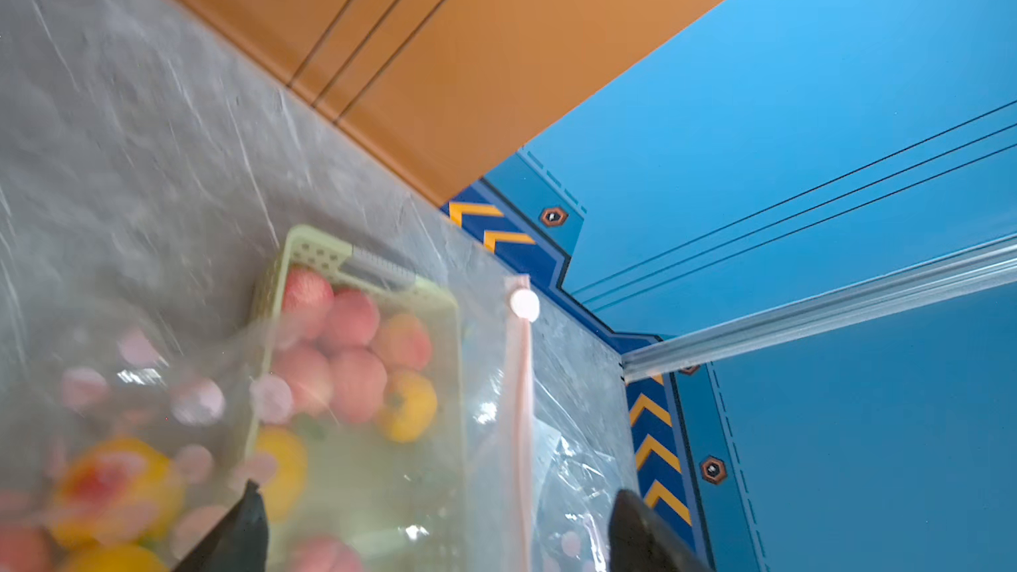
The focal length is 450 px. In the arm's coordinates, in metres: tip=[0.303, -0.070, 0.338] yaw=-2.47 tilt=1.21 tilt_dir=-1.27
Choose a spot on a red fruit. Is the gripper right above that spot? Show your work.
Red fruit: at (326, 567)
Where the gripper would land: (91, 561)
Offset right in the image ~ 0.140 m
Offset up in the image ~ -0.003 m
Image right, in the arm's axes = (cos(yaw), sin(yaw)) = (cos(-2.47), sin(-2.47)) = (-0.783, -0.622)
Image up, in the arm's axes = (-sin(yaw), cos(yaw)) = (0.622, -0.783)
Move = offset right * image right + offset up * image up = 0.140 * (-0.783, -0.622) + (-0.003) * (0.622, -0.783) = (-0.111, -0.085) m
Target = tip + move = (0.303, -0.070) + (-0.111, -0.085) = (0.192, -0.155) m
Distance to move = sqrt((-0.111)**2 + (-0.085)**2) = 0.140 m
Lined up (within 0.02 m)? 0.140 >= 0.02, so no
